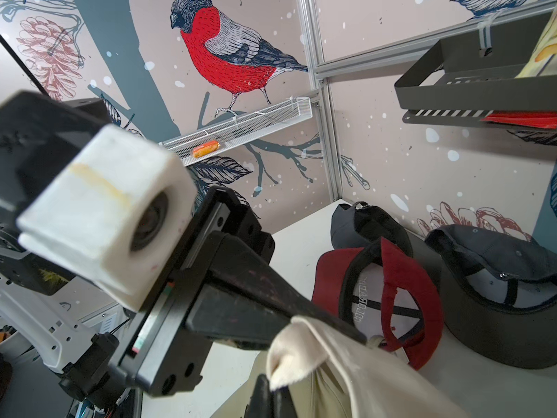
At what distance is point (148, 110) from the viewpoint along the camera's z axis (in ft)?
2.018

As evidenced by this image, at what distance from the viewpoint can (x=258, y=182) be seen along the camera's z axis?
81.1cm

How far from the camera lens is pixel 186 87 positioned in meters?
0.633

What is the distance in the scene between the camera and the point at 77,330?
0.400m

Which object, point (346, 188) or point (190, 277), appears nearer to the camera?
point (190, 277)

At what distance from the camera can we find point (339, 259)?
0.508 meters

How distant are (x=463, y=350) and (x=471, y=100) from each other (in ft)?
1.187

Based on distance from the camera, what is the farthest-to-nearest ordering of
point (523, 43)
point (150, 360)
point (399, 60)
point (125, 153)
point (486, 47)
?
1. point (399, 60)
2. point (486, 47)
3. point (523, 43)
4. point (150, 360)
5. point (125, 153)

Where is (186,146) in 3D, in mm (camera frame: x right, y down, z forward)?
(-251, -159, 628)

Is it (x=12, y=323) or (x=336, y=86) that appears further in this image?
(x=336, y=86)

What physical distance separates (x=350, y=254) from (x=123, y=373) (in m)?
0.443

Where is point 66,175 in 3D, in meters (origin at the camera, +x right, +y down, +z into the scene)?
(-0.049, -0.007, 0.053)

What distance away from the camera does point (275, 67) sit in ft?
2.320

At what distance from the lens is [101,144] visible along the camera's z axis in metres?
0.058

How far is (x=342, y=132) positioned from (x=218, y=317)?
2.576 feet

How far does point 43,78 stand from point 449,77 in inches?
33.22

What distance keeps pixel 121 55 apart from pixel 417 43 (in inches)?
25.69

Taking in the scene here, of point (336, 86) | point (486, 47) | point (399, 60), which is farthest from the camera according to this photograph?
point (336, 86)

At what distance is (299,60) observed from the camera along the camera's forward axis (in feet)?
2.384

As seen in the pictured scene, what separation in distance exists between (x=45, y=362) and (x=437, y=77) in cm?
80.2

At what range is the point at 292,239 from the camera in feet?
2.499

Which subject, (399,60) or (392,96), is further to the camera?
(392,96)

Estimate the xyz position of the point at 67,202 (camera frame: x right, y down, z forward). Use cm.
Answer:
(-4.8, -0.1, 5.1)
